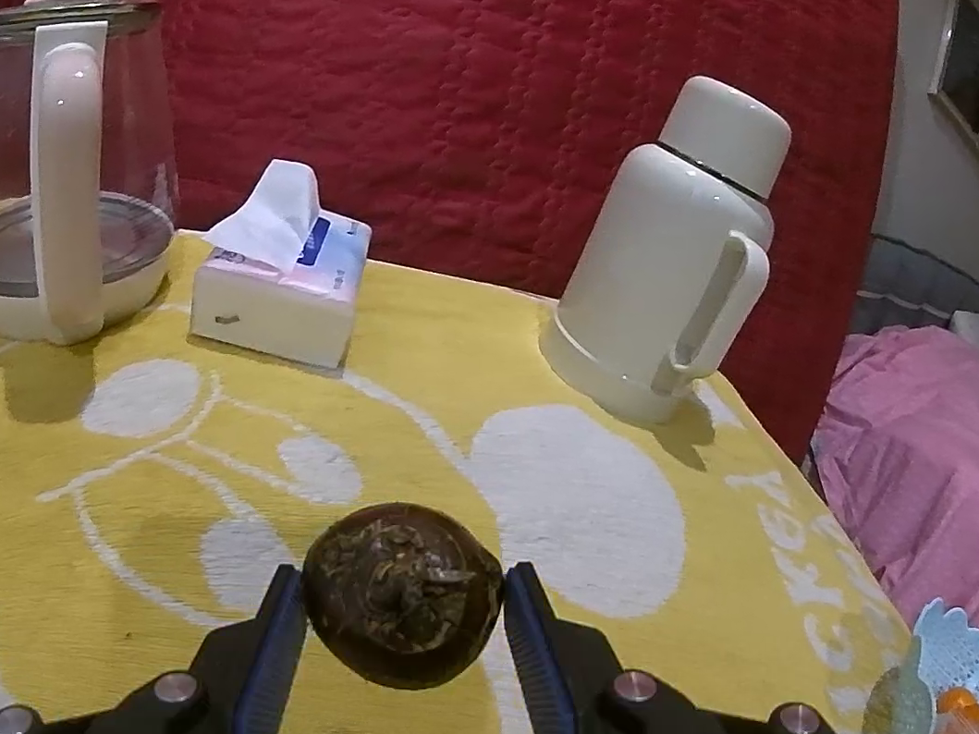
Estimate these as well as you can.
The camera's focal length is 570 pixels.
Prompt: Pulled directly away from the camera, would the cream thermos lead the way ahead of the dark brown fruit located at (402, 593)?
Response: yes

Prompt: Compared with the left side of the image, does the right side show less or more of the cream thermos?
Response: more

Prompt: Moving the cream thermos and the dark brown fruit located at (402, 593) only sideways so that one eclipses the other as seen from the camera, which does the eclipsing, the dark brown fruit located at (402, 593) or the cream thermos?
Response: the dark brown fruit

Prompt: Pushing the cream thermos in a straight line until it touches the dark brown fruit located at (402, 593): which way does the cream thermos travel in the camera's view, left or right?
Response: left

